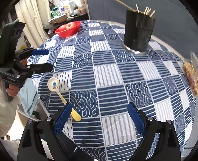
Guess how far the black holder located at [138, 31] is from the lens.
17.6 cm
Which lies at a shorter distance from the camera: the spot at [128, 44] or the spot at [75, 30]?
The spot at [128, 44]
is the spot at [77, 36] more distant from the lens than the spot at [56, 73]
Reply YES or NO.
YES
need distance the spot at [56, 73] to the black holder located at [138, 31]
31.1 cm
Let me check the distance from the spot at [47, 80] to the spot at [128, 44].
32.7 cm
